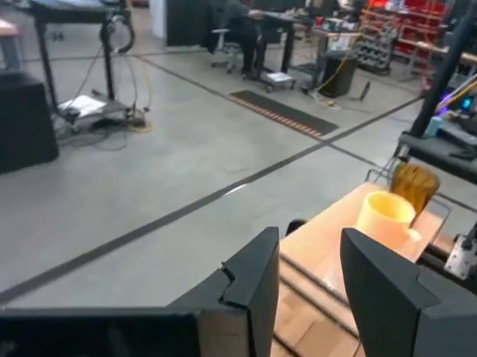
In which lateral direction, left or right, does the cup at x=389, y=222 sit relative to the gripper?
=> Right
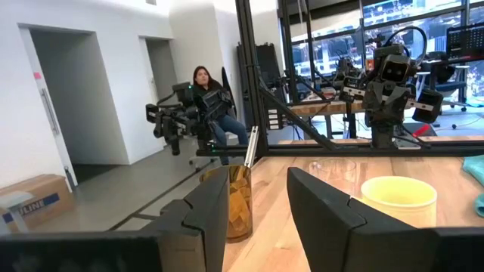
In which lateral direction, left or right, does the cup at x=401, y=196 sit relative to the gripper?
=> Right
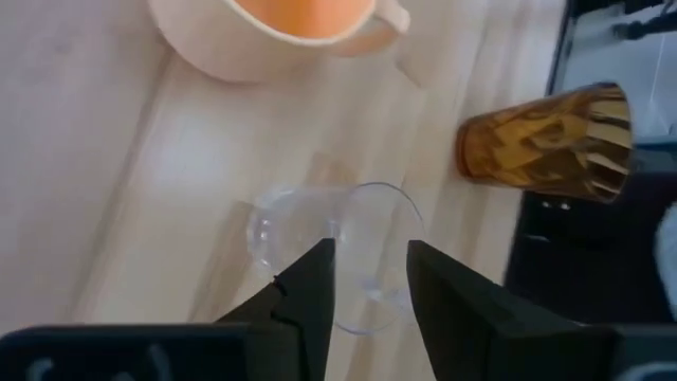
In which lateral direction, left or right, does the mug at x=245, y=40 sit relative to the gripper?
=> Left
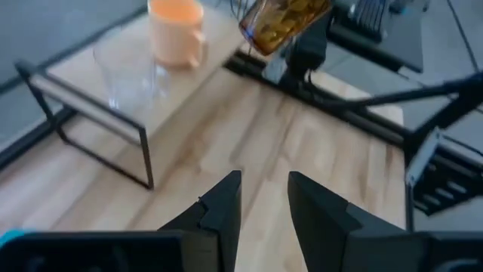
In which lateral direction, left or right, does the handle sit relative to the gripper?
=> Left
